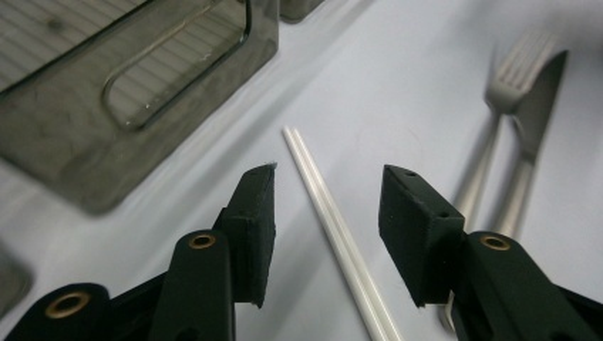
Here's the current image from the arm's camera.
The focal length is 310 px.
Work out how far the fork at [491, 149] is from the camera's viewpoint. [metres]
approx. 0.182 m

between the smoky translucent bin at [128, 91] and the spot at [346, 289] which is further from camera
the smoky translucent bin at [128, 91]

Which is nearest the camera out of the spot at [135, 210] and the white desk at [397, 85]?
the spot at [135, 210]

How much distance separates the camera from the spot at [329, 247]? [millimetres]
approx. 148 mm

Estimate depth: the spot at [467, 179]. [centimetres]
approx. 17.1 cm

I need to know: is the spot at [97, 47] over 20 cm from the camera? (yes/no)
no

